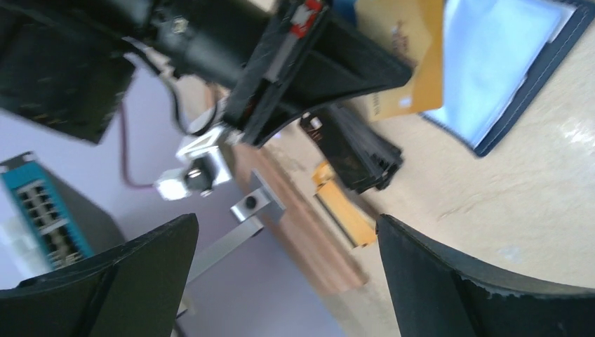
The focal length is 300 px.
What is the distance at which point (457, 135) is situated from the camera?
0.765 feet

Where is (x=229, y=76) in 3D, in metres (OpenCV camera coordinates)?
(-0.044, -0.057, 0.182)

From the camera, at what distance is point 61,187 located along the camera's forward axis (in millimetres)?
419

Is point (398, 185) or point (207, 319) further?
point (207, 319)

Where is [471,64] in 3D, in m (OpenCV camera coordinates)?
(0.114, -0.071, 0.200)

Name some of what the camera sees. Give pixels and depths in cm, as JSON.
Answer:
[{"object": "gold credit card", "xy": [418, 70], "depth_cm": 21.3}]

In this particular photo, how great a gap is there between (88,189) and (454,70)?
0.752 m

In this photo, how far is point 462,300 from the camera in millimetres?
71

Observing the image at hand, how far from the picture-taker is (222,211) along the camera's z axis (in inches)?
27.26

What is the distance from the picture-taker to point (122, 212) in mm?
670

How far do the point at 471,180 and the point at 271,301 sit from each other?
0.534 meters

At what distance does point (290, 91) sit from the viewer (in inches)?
7.89

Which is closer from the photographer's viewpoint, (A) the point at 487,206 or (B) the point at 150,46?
(B) the point at 150,46

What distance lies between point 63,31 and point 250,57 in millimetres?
89

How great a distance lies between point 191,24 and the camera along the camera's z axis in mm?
163

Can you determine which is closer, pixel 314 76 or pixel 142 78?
pixel 314 76

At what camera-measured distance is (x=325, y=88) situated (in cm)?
20.5

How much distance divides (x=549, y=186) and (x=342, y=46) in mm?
166
